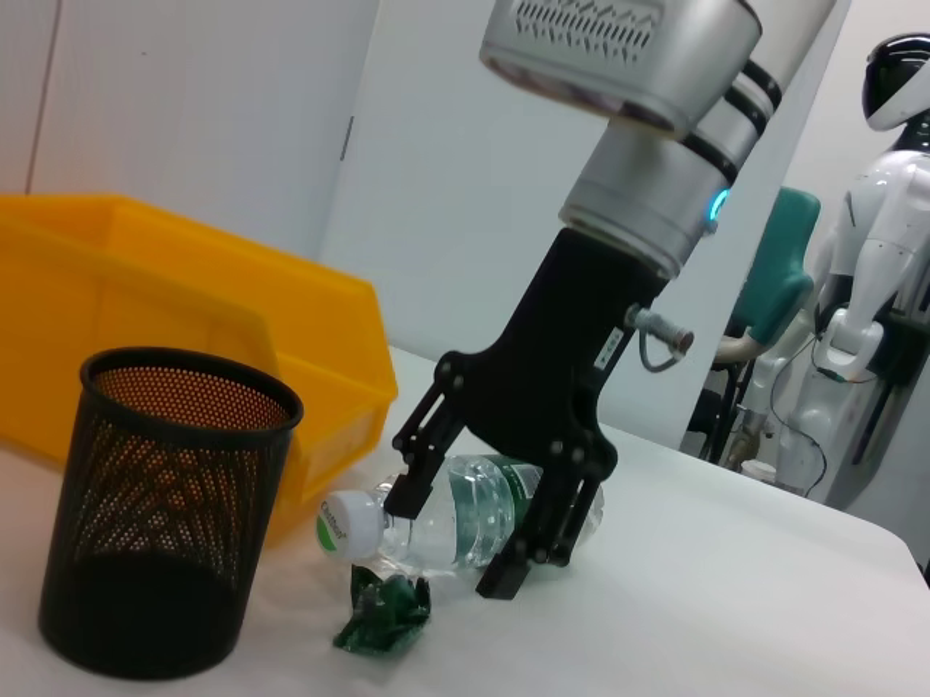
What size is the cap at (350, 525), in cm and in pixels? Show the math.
Physical size ≈ 3.2 cm
Opposite edges: (350, 491), (350, 559)
Apparent size = 559 − 491 = 68 px
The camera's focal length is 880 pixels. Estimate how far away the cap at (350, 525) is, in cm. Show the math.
Depth = focal length × physical size ÷ apparent size = 880 × 3.2 ÷ 68 = 41.4 cm
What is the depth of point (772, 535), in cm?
67.8
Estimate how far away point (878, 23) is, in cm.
246.6
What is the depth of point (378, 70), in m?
0.848
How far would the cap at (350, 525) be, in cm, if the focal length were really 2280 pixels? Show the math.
Depth = focal length × physical size ÷ apparent size = 2280 × 3.2 ÷ 68 = 107.3 cm
